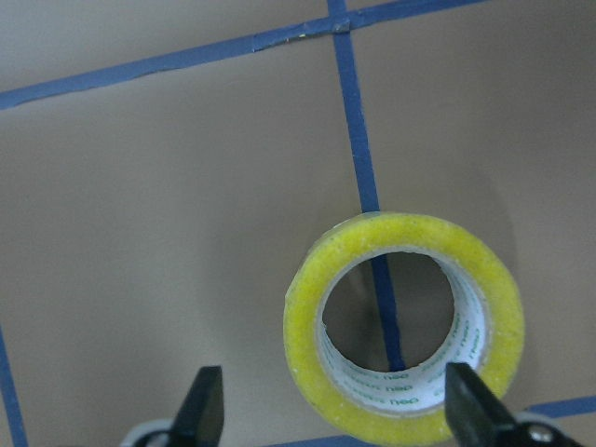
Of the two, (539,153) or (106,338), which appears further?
(106,338)

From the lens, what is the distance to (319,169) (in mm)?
249

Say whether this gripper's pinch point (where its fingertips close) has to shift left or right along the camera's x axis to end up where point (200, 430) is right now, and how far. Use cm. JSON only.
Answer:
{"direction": "left", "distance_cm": 3.8}

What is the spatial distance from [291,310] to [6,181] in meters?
0.194

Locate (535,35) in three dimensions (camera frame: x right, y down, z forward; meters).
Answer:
(0.130, -0.103, 0.237)

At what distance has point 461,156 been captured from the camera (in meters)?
0.244

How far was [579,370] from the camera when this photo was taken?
0.249 m

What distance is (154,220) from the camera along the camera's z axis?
0.844 feet

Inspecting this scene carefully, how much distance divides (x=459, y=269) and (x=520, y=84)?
116 millimetres

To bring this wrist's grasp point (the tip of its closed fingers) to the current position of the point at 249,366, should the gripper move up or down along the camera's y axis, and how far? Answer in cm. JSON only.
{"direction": "down", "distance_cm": 2.8}

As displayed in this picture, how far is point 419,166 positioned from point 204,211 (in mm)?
127

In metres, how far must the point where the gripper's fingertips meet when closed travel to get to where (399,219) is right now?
0.080

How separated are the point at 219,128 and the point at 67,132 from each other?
0.300 ft

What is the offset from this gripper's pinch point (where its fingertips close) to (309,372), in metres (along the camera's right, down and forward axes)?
(-0.007, 0.014, 0.047)

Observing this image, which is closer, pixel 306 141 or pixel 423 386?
pixel 423 386

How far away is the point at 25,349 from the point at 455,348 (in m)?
0.257

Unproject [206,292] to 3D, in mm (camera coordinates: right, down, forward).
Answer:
(-56, 41, 259)

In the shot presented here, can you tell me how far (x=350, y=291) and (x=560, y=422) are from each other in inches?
5.68

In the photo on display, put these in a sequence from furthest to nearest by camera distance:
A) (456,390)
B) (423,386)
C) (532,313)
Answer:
(532,313) > (423,386) > (456,390)

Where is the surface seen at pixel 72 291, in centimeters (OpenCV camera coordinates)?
(-13.9, 4.2, 26.4)

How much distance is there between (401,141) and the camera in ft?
0.805

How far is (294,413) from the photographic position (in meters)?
0.261

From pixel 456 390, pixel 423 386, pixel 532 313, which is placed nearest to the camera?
pixel 456 390

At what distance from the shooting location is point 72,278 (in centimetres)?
26.3

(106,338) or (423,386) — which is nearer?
(423,386)

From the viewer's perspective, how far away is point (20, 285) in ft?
0.870

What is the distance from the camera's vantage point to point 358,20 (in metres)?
0.242
